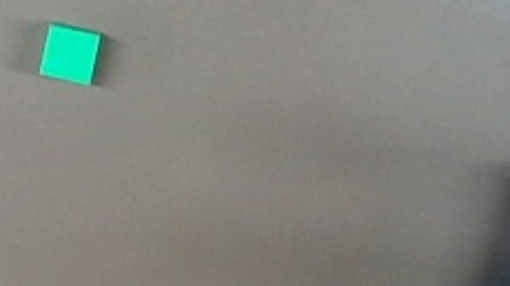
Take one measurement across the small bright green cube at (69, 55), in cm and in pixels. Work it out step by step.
Actual size ≈ 3.7 cm
Endpoints: (64, 81), (76, 27)
Apparent size = √((76 − 64)² + (81 − 27)²) = 55 px
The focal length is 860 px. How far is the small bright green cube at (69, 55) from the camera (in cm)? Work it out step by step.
Distance = focal length × actual size / apparent size = 860 × 3.7 / 55 = 57.9 cm
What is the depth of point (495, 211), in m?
0.647
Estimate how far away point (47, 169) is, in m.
0.627
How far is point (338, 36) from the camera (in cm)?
61.9
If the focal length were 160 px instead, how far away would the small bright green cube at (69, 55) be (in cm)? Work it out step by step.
Distance = focal length × actual size / apparent size = 160 × 3.7 / 55 = 10.8 cm
